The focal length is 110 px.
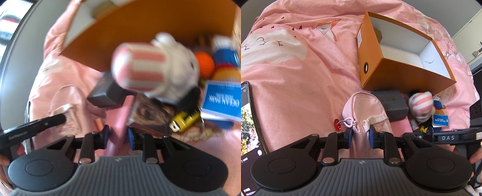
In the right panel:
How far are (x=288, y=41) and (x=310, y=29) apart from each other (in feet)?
0.411

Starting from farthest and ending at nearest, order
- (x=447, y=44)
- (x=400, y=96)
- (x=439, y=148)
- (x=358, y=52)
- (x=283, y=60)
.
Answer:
(x=447, y=44), (x=358, y=52), (x=400, y=96), (x=283, y=60), (x=439, y=148)

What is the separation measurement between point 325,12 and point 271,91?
0.390 meters

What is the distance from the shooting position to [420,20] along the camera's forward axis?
505 mm

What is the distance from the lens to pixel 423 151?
0.062 meters

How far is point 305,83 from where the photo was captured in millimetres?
171

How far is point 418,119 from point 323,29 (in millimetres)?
401

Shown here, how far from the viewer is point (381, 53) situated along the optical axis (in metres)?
0.189

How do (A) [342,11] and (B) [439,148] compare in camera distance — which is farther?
(A) [342,11]

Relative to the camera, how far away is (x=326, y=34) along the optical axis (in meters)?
0.289

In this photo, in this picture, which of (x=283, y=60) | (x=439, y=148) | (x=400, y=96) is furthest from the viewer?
(x=400, y=96)

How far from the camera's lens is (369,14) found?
269 millimetres

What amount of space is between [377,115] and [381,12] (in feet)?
1.702

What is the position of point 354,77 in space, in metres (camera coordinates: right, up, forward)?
(-0.019, 0.060, 0.283)

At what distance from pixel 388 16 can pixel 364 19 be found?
23.9cm

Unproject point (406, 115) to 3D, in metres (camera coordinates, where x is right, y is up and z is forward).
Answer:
(0.103, -0.033, 0.242)

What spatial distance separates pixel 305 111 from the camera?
0.459 ft

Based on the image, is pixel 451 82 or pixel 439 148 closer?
pixel 439 148

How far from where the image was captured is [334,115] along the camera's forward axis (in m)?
0.218

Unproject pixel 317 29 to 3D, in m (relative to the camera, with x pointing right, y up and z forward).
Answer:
(-0.141, 0.227, 0.287)

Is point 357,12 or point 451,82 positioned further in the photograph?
point 357,12

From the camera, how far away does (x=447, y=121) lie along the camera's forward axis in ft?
0.859

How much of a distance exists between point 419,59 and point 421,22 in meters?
0.341
